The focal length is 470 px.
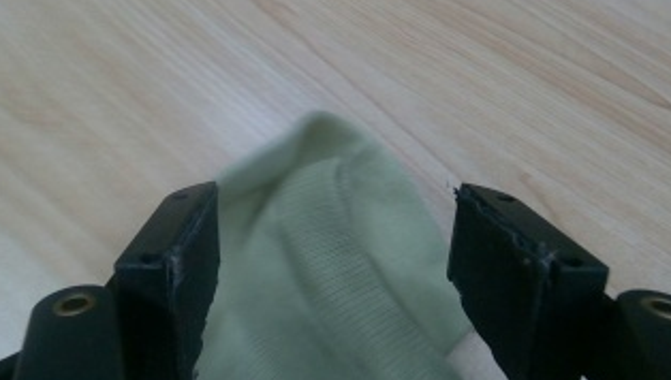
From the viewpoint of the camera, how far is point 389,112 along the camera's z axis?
0.159 m

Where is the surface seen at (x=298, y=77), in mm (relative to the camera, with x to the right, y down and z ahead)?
(-13, -39, 162)

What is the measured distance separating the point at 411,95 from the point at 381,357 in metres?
0.094

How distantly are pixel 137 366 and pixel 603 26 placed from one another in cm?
19.7

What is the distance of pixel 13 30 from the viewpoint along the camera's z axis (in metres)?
0.159

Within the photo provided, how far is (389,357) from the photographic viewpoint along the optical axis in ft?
0.338

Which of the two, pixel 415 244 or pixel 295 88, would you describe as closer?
pixel 415 244

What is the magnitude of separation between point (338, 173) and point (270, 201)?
0.85 inches

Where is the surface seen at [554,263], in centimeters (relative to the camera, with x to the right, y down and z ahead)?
(3.1, 1.1, 7.0)

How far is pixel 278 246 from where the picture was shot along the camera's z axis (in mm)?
119

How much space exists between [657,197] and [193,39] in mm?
162

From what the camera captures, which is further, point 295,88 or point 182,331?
point 295,88

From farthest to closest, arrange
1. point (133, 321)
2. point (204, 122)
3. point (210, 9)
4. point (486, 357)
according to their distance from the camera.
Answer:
point (210, 9), point (204, 122), point (486, 357), point (133, 321)

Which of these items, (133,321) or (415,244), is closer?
(133,321)

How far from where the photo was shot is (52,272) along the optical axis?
125mm

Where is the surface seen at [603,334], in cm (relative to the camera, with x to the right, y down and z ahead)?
(3.8, 2.0, 6.9)

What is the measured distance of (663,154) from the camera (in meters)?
0.162

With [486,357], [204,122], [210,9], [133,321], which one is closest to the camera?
[133,321]

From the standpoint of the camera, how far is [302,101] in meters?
0.158

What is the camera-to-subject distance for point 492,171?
15.3 centimetres

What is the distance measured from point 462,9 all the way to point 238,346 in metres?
0.148

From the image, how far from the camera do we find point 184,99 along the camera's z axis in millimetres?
153

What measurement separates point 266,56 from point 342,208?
2.75 inches
